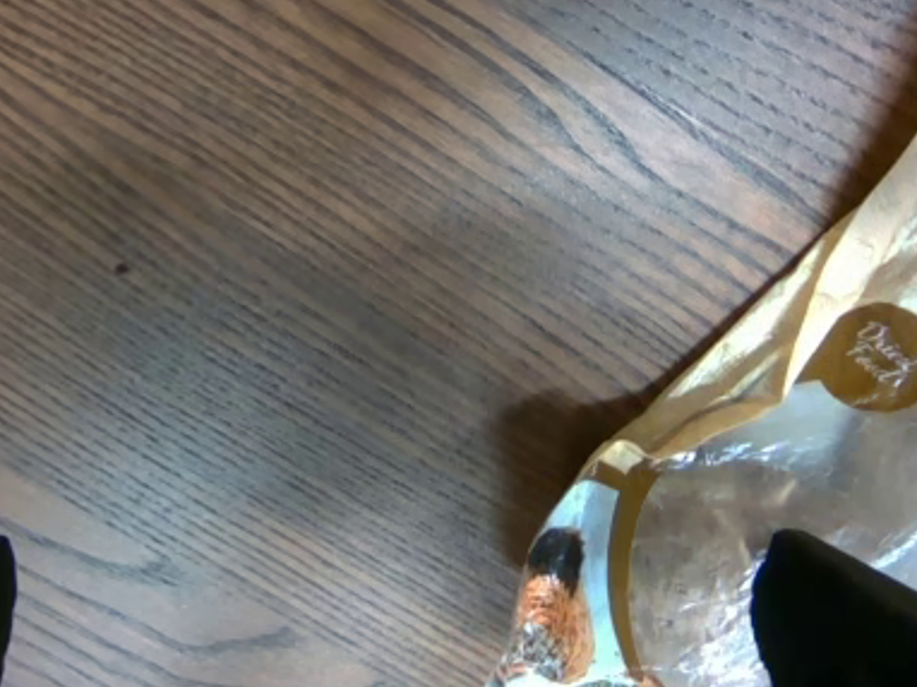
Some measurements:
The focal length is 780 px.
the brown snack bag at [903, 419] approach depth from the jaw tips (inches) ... 2.4
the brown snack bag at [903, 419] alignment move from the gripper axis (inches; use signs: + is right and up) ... (4.3, -0.8)
